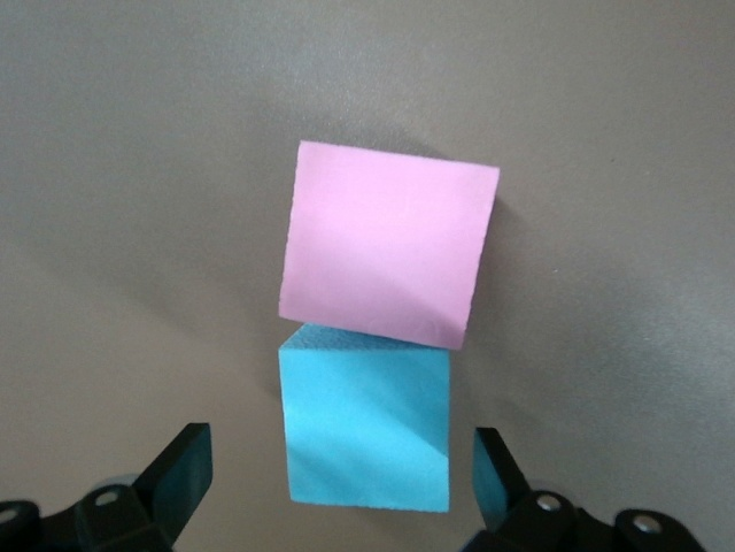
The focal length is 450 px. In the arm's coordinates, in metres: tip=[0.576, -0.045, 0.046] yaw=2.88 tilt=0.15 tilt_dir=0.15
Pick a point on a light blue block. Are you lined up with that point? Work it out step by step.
Light blue block: at (364, 424)
Going straight down, the gripper lands at: (343, 449)
Gap right in the picture ≈ 0.009 m
Gap up in the picture ≈ 0.013 m
Picture right, in the arm's axes = (cos(yaw), sin(yaw)) = (cos(2.88), sin(2.88)) = (-0.966, 0.259)
Picture up, in the arm's axes = (-sin(yaw), cos(yaw)) = (-0.259, -0.966)
Move = gap right × picture right + gap up × picture up = 0.009 × (-0.966, 0.259) + 0.013 × (-0.259, -0.966) = (-0.012, -0.010) m
Target = tip + move = (0.576, -0.045) + (-0.012, -0.010) = (0.564, -0.055) m
Length of the move = √((-0.012)² + (-0.010)²) = 0.016 m
Lined up (within 0.02 m)? 0.016 < 0.02, so yes
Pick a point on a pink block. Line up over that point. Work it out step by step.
Pink block: at (388, 259)
Going straight down, the gripper lands at: (343, 449)
Gap right in the picture ≈ 0.018 m
Gap up in the picture ≈ 0.071 m
Picture right, in the arm's axes = (cos(yaw), sin(yaw)) = (cos(2.88), sin(2.88)) = (-0.966, 0.259)
Picture up, in the arm's axes = (-sin(yaw), cos(yaw)) = (-0.259, -0.966)
Move = gap right × picture right + gap up × picture up = 0.018 × (-0.966, 0.259) + 0.071 × (-0.259, -0.966) = (-0.036, -0.064) m
Target = tip + move = (0.576, -0.045) + (-0.036, -0.064) = (0.540, -0.109) m
Length of the move = √((-0.036)² + (-0.064)²) = 0.073 m
Lined up to begin with (within 0.02 m)? 0.073 ≥ 0.02, so no
